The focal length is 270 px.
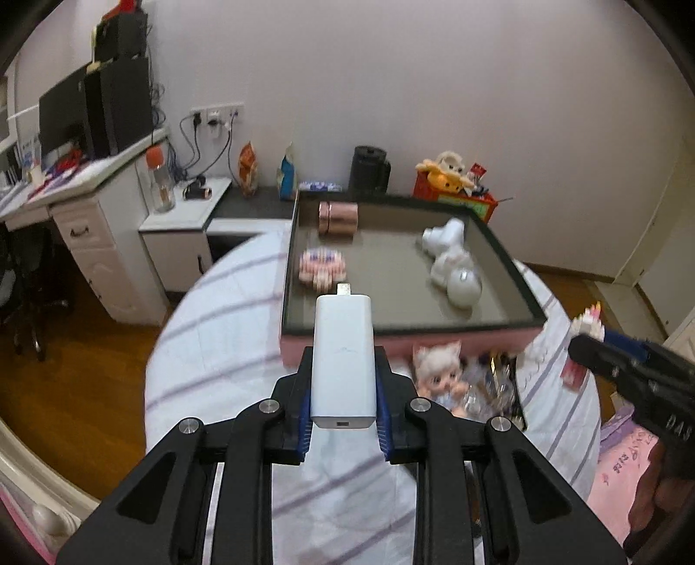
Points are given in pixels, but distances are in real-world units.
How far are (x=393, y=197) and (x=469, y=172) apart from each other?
3.163 feet

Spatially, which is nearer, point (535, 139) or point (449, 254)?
point (449, 254)

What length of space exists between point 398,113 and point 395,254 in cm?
88.5

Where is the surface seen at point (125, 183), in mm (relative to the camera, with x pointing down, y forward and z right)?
(-363, 667, -762)

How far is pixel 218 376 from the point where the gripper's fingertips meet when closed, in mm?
147

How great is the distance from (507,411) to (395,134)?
1099mm

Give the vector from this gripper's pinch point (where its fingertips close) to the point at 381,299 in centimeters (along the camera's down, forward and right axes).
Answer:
(-1.9, 17.2, 4.7)

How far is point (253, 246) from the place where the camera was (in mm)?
348

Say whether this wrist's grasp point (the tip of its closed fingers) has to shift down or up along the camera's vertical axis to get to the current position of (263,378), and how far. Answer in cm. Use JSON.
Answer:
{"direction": "down", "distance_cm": 4.8}

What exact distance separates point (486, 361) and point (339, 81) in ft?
3.48

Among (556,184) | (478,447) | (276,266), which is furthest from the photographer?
(556,184)

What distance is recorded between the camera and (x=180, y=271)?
38.30 inches

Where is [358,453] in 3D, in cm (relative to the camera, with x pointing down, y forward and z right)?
(13.5, 18.6, 1.4)

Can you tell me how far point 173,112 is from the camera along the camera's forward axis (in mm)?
816

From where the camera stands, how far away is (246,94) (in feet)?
2.71

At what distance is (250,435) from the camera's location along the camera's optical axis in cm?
6.2

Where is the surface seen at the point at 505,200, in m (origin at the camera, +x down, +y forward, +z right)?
(-0.463, 1.205, 0.896)

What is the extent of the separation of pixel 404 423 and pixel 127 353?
1294 millimetres

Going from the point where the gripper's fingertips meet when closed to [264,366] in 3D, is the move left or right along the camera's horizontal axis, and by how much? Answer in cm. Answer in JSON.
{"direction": "left", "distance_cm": 7.0}

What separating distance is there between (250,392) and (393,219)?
1.014 feet

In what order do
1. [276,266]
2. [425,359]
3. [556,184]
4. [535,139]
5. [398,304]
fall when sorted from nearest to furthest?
1. [425,359]
2. [398,304]
3. [276,266]
4. [535,139]
5. [556,184]

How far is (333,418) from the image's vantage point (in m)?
0.08

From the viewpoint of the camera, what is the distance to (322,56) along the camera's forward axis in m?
0.74

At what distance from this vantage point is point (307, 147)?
3.345ft

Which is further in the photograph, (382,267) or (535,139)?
(535,139)

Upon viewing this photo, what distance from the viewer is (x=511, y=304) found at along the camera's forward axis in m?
0.29
